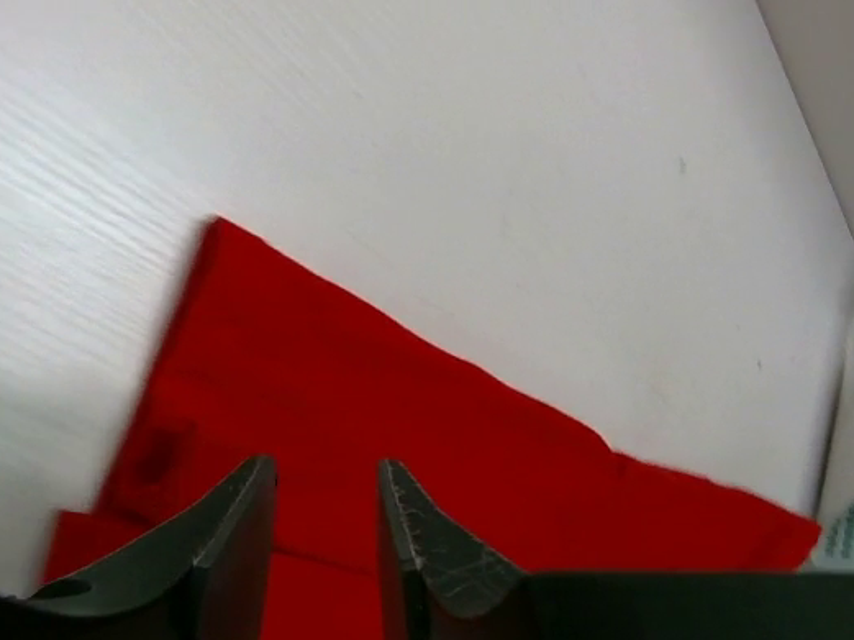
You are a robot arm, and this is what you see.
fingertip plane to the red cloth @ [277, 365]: 8.6 centimeters
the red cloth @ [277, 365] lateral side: left
